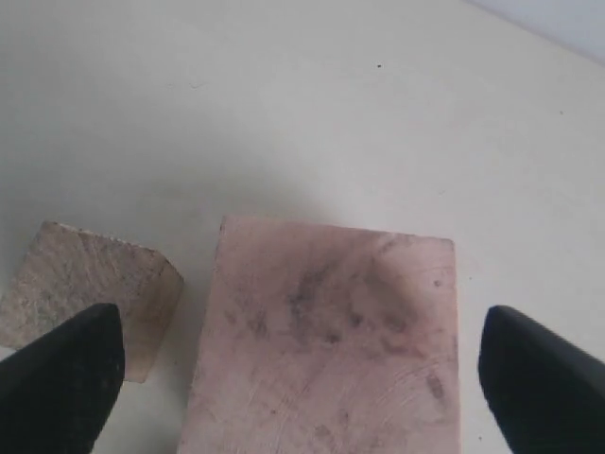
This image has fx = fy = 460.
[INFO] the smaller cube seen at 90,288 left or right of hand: left
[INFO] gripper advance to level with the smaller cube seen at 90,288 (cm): 5.8
